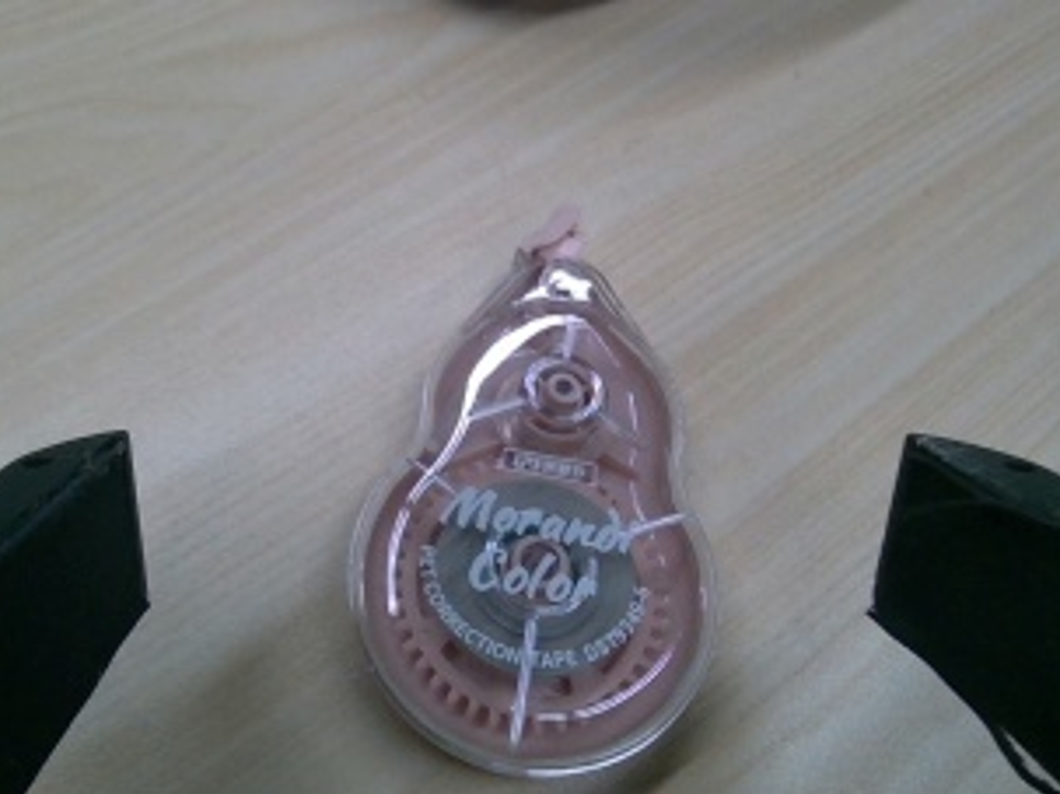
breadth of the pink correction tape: 50 millimeters
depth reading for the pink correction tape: 105 millimeters
